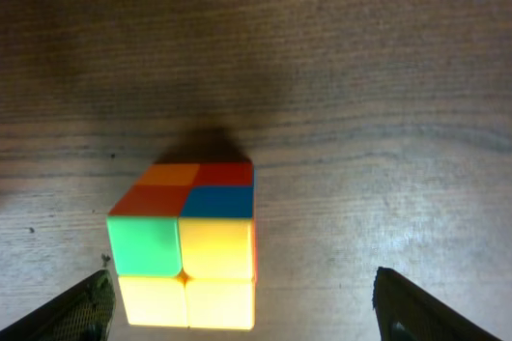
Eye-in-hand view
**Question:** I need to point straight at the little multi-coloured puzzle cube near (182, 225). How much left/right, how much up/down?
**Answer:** Left: 1.8 cm, up: 1.0 cm

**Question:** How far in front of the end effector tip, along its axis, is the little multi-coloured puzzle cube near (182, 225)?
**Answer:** Approximately 1.8 cm

